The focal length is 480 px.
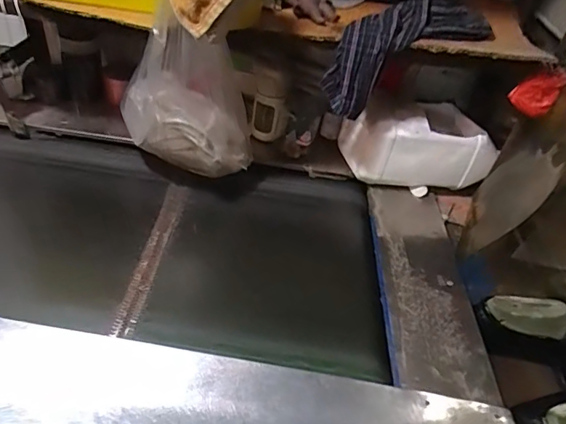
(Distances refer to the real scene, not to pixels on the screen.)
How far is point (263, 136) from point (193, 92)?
27.8 centimetres

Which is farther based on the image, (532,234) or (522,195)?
(522,195)

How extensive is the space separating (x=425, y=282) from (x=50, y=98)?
0.904 m

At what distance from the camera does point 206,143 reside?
77.5cm

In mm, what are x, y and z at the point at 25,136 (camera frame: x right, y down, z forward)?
(-517, -152, 920)

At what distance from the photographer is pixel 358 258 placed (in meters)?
0.811

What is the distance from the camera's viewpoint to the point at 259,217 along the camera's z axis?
873mm

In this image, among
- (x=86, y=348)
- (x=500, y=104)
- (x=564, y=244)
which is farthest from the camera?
(x=500, y=104)

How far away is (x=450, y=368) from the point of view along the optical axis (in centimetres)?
63.2

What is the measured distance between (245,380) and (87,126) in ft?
2.133

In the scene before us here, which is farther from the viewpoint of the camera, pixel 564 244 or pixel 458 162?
pixel 458 162

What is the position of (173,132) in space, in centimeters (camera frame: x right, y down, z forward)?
(-18.3, -13.2, 78.3)

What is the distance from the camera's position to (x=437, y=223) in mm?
962

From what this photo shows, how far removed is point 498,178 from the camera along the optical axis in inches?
36.59

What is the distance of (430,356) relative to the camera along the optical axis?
0.644m

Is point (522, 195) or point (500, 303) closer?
point (500, 303)

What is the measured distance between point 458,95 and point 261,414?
33.90 inches

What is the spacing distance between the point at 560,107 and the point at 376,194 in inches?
12.77

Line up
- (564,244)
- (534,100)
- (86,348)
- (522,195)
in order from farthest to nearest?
(522,195), (534,100), (564,244), (86,348)

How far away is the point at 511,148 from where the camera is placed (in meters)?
0.900

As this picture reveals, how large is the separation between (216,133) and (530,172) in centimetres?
55.4

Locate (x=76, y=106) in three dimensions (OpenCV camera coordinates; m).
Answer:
(-0.447, -0.229, 1.008)

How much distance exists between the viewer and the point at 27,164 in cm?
88.7
